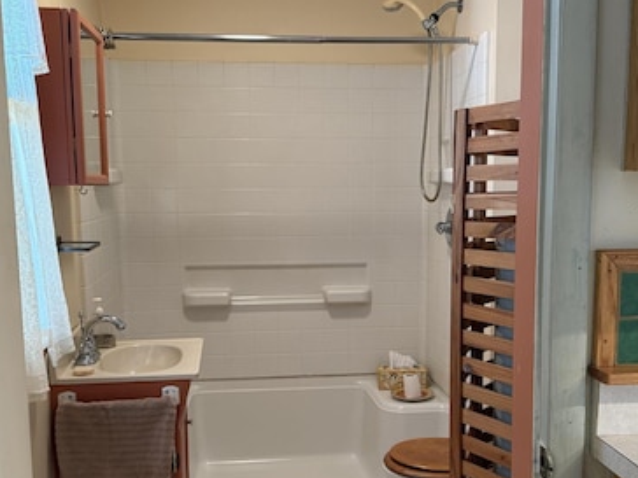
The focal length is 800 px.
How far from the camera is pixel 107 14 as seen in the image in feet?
12.9

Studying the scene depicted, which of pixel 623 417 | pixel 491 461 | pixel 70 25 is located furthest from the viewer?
pixel 70 25

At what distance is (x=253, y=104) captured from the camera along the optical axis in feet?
13.2

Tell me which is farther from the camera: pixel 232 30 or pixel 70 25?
pixel 232 30

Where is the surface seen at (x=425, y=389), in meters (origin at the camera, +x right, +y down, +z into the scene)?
(0.49, 0.70, 3.68)

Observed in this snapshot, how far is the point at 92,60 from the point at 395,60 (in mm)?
1688

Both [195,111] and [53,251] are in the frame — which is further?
[195,111]

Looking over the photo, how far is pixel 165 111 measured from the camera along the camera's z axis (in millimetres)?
3992

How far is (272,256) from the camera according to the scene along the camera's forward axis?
4.08 m

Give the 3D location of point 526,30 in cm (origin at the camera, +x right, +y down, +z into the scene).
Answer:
(36, -36, 143)

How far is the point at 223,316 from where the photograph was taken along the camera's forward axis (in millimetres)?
4073

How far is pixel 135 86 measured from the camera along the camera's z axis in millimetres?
3978

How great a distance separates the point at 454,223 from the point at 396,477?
109 centimetres

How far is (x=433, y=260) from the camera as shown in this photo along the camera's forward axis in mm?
3910

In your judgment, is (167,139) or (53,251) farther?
(167,139)

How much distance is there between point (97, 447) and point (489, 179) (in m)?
1.45

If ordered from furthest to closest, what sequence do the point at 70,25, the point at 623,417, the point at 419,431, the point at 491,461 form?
the point at 419,431
the point at 70,25
the point at 491,461
the point at 623,417

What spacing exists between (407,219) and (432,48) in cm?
85

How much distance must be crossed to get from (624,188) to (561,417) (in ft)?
1.30

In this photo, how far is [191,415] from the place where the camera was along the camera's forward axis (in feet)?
12.5

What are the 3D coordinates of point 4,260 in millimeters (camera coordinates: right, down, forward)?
(-515, 36, 1323)

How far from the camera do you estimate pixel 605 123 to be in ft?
4.29

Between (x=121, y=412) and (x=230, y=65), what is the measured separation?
81.9 inches
